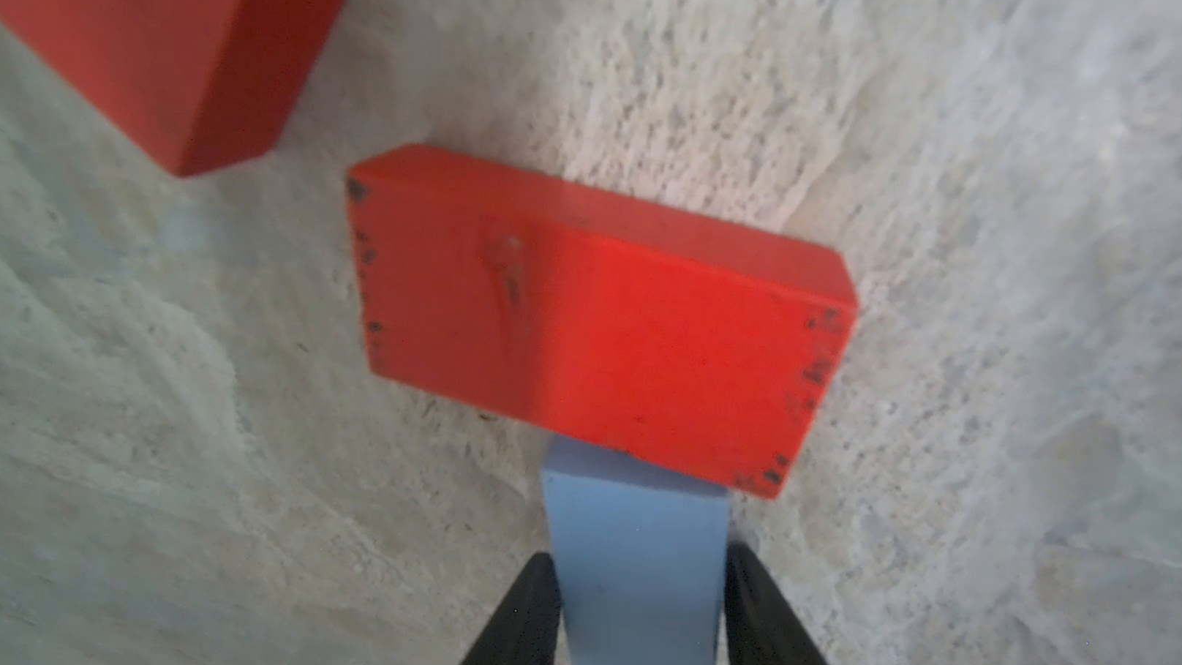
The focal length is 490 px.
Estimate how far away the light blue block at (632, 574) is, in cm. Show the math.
Real size ≈ 2.8 cm
Edges: (555, 569), (724, 581)
Apparent size = √((724 - 555)² + (581 - 569)²) = 169 px
Distance from the camera = focal length × real size / apparent size = 490 × 2.8 / 169 = 8.1 cm
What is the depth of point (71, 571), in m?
0.150
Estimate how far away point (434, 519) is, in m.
0.103
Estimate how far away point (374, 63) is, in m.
0.061
